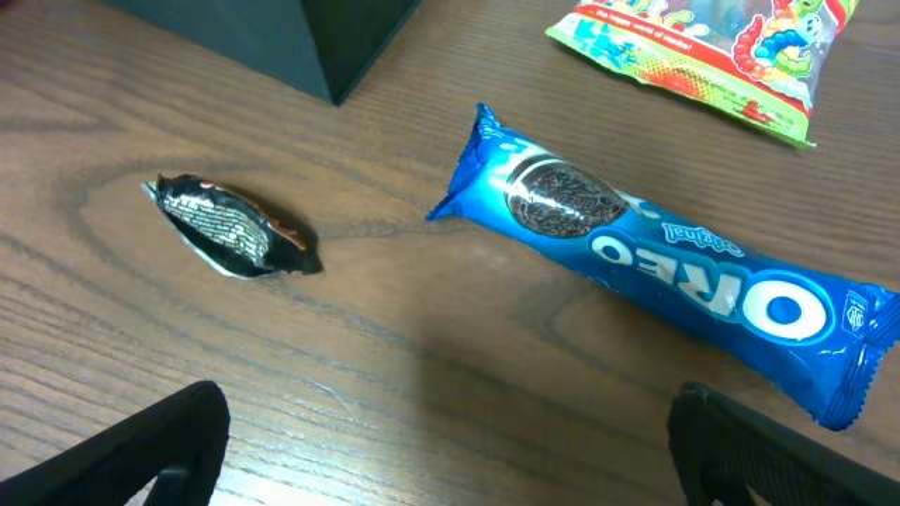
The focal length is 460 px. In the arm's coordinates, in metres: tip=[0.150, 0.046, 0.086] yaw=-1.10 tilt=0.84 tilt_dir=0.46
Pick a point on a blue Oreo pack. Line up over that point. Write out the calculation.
Blue Oreo pack: at (795, 318)
Where the gripper would land: (445, 434)
Offset right in the picture: about 0.125 m
Offset up in the picture: about 0.037 m
Picture right, in the arm's axes = (cos(yaw), sin(yaw)) = (cos(-1.10), sin(-1.10)) = (0.454, -0.891)
Picture up, in the arm's axes = (-sin(yaw), cos(yaw)) = (0.891, 0.454)
Move = offset right * picture right + offset up * picture up = 0.125 * (0.454, -0.891) + 0.037 * (0.891, 0.454) = (0.090, -0.095) m
Goal = tip + move = (0.150, 0.046) + (0.090, -0.095) = (0.240, -0.049) m
Distance to move = sqrt(0.090^2 + (-0.095)^2) = 0.131 m
Lined up before the move (within 0.02 m)? 0.131 >= 0.02, so no
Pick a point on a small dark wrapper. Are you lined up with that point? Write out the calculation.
Small dark wrapper: at (248, 246)
Where the gripper would land: (445, 434)
Offset right in the picture: about -0.082 m
Offset up in the picture: about 0.071 m
Picture right, in the arm's axes = (cos(yaw), sin(yaw)) = (cos(-1.10), sin(-1.10)) = (0.454, -0.891)
Picture up, in the arm's axes = (-sin(yaw), cos(yaw)) = (0.891, 0.454)
Move = offset right * picture right + offset up * picture up = -0.082 * (0.454, -0.891) + 0.071 * (0.891, 0.454) = (0.026, 0.105) m
Goal = tip + move = (0.150, 0.046) + (0.026, 0.105) = (0.176, 0.151) m
Distance to move = sqrt(0.026^2 + 0.105^2) = 0.108 m
Lined up (within 0.02 m)? 0.108 >= 0.02, so no
